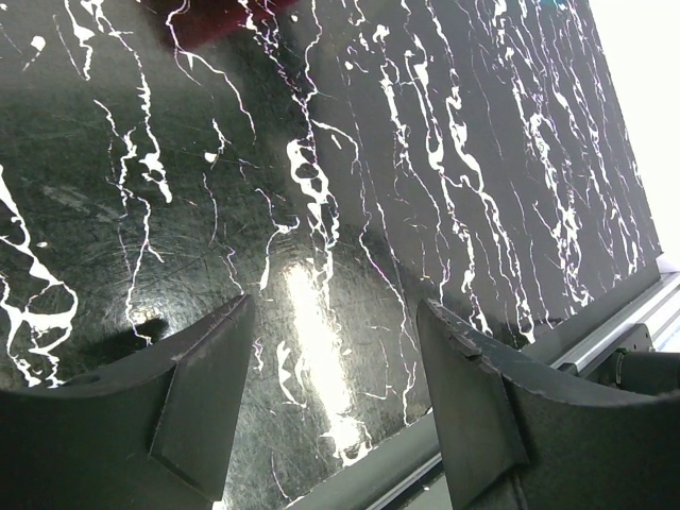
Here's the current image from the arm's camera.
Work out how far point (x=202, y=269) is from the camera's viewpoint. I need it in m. 0.218m
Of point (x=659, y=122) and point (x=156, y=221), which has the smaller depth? Point (x=156, y=221)
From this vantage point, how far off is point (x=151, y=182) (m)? 0.210m
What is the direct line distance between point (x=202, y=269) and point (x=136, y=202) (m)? 0.046m
